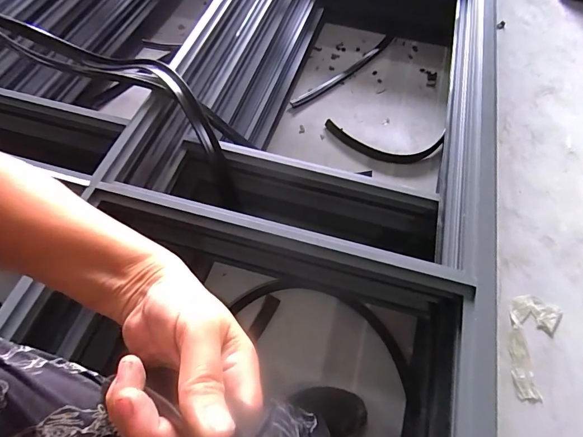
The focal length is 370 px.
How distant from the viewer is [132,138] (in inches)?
24.56

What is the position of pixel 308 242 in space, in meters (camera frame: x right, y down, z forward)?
(0.023, 0.034, 0.524)

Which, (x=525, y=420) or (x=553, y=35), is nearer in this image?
(x=525, y=420)

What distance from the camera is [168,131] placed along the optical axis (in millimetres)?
700

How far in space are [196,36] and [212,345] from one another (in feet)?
2.453

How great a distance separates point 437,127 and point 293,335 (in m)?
0.793

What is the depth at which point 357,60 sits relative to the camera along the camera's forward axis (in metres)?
1.363

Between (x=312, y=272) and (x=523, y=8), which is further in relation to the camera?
(x=523, y=8)

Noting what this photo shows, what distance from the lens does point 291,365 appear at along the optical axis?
81.6 cm

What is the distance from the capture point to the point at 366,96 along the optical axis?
1.266 meters

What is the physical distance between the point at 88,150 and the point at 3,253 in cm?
59.1

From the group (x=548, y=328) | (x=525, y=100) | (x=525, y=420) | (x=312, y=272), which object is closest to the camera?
(x=312, y=272)

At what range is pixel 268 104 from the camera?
1064mm

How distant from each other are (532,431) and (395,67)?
1.160 m

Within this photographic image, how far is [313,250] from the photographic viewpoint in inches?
20.94

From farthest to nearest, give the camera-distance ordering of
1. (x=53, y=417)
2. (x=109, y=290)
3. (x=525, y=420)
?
(x=525, y=420), (x=53, y=417), (x=109, y=290)

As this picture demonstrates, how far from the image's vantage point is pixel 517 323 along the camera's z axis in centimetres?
86.6

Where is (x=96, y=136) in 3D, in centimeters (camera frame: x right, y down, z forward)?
(-40.4, -17.1, 76.7)

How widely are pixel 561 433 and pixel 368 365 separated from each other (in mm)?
411

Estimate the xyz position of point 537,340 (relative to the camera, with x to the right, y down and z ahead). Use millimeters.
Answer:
(570, 282, 858)

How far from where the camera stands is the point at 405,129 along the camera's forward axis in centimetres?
116.8

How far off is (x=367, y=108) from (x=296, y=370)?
0.851 metres

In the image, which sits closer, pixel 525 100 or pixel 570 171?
pixel 570 171
